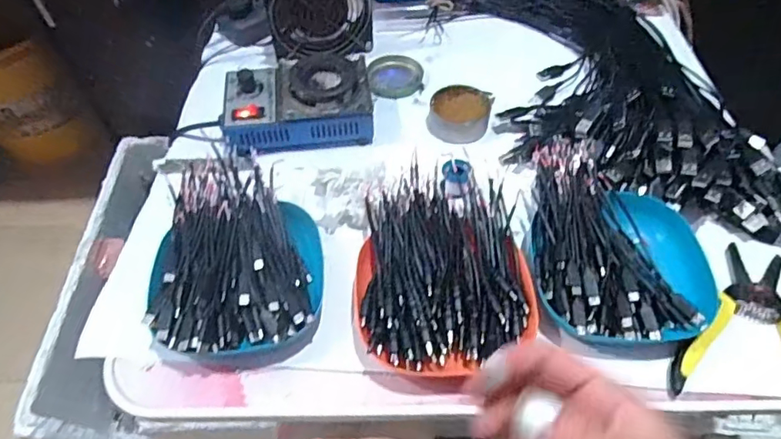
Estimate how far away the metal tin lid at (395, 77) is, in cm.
62.6
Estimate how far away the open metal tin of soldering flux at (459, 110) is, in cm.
56.8
